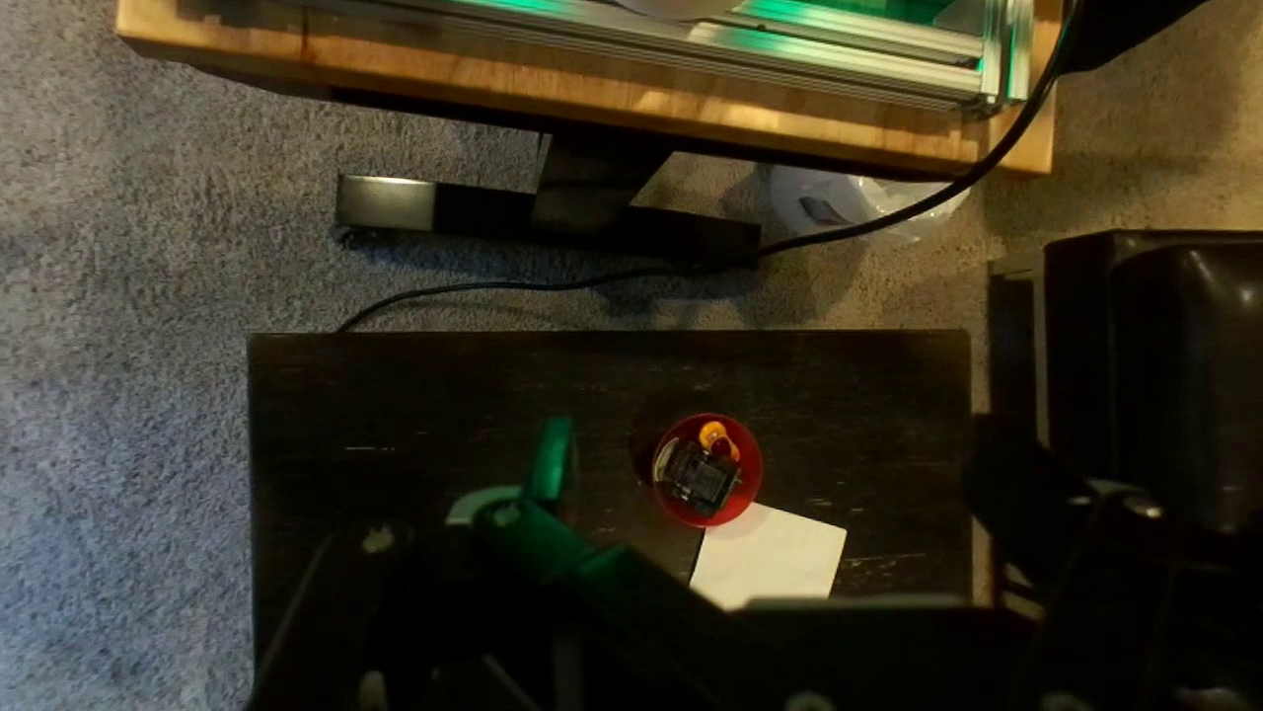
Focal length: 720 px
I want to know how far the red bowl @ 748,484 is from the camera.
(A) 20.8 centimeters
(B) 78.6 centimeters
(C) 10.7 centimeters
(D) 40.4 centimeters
B
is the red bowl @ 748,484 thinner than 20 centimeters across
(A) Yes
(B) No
A
